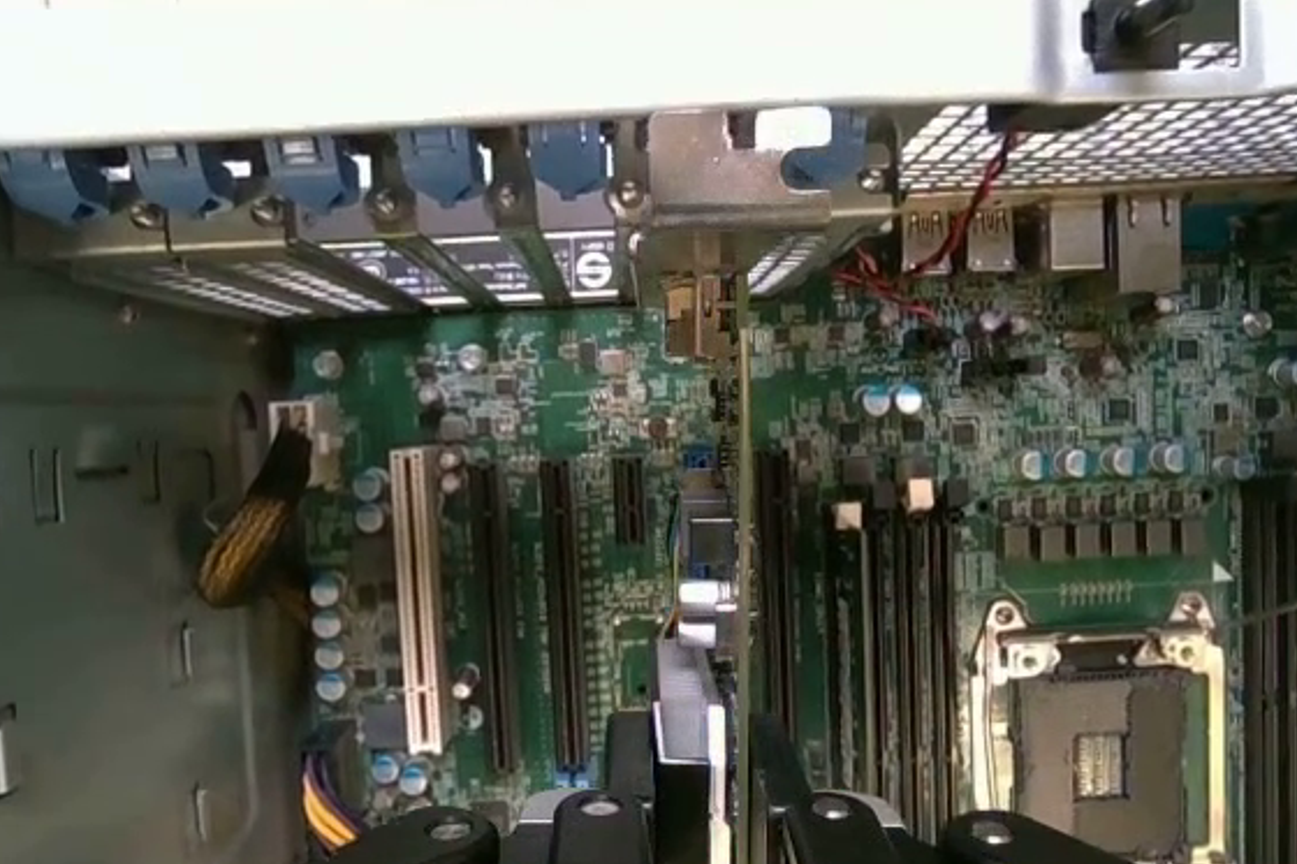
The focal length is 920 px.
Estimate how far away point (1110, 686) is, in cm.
26.5
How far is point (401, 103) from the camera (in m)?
0.110
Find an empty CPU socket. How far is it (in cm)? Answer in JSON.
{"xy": [1103, 753], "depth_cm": 26.8}
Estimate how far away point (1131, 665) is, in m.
0.266
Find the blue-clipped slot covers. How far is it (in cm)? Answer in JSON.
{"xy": [441, 186], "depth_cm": 14.4}
